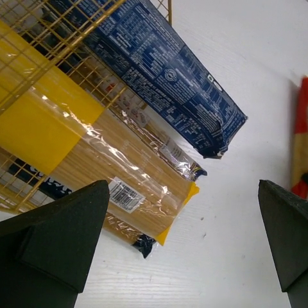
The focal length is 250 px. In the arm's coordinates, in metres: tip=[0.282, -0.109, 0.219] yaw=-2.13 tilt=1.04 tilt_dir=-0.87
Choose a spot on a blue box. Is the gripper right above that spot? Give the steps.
Blue box: at (158, 64)
Where the gripper would land: (133, 182)
Offset right in the picture ≈ 0.016 m
Offset up in the picture ≈ 0.114 m
Picture right, in the arm's axes = (cos(yaw), sin(yaw)) = (cos(-2.13), sin(-2.13)) = (-0.531, -0.848)
Picture up, in the arm's axes = (-sin(yaw), cos(yaw)) = (0.848, -0.531)
Move = offset right × picture right + offset up × picture up = 0.016 × (-0.531, -0.848) + 0.114 × (0.848, -0.531) = (0.088, -0.074) m
Target = tip + move = (0.282, -0.109) + (0.088, -0.074) = (0.370, -0.183) m
Distance to move = √(0.088² + (-0.074)²) = 0.115 m
Lined up (within 0.02 m)? 0.115 ≥ 0.02, so no
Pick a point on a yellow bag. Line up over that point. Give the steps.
Yellow bag: at (68, 137)
Where the gripper would land: (133, 182)
Offset right in the picture ≈ -0.060 m
Offset up in the picture ≈ 0.040 m
Picture right, in the arm's axes = (cos(yaw), sin(yaw)) = (cos(-2.13), sin(-2.13)) = (-0.531, -0.848)
Picture up, in the arm's axes = (-sin(yaw), cos(yaw)) = (0.848, -0.531)
Move = offset right × picture right + offset up × picture up = -0.060 × (-0.531, -0.848) + 0.040 × (0.848, -0.531) = (0.066, 0.030) m
Target = tip + move = (0.282, -0.109) + (0.066, 0.030) = (0.348, -0.079) m
Distance to move = √(0.066² + 0.030²) = 0.072 m
Already lined up (within 0.02 m)? 0.072 ≥ 0.02, so no
